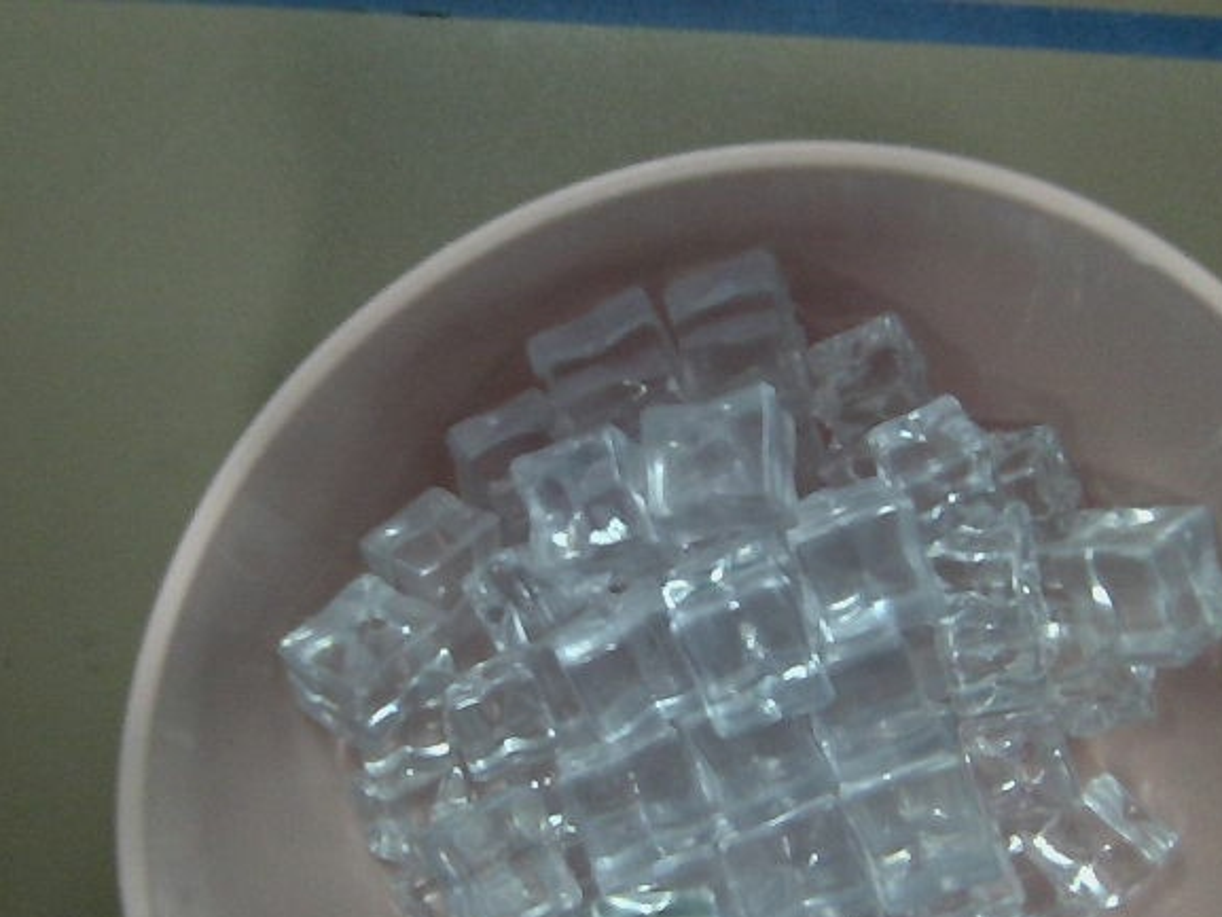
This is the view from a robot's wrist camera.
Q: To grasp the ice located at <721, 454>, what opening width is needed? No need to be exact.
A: 3 centimetres
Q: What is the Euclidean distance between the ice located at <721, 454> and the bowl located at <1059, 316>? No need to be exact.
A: 6 centimetres
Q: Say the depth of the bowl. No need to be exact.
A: 16 centimetres
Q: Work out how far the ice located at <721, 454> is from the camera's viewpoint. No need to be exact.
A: 17 centimetres
